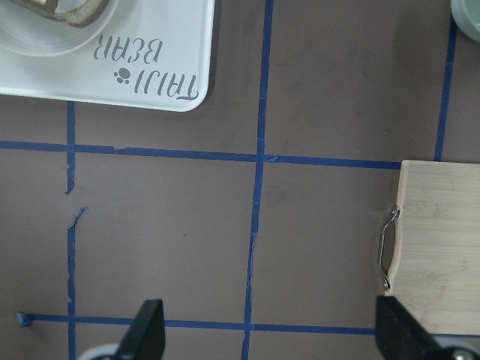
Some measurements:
the tray at x=147, y=60 lateral offset from jaws	130 millimetres left
jaw alignment to the bread at x=80, y=16	204 millimetres left, 222 millimetres up
the bread at x=80, y=16 approach-axis distance ahead of gripper	278 millimetres
tool tip to the tray at x=147, y=60 along axis	295 millimetres
